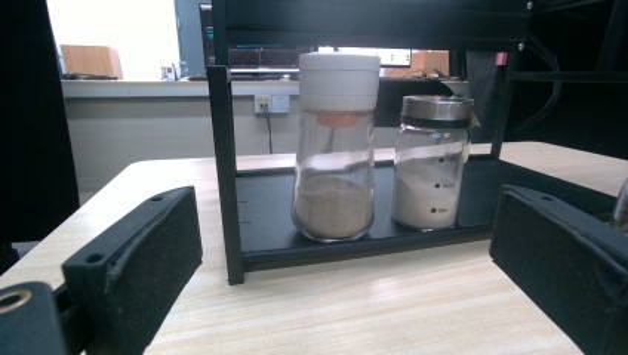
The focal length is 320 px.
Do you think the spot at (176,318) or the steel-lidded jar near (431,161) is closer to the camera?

spot at (176,318)

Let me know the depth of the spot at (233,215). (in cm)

24.1

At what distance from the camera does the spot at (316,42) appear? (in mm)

409

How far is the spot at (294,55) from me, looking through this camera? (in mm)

2068

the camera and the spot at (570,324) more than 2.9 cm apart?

Yep

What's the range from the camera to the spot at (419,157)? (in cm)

30.0

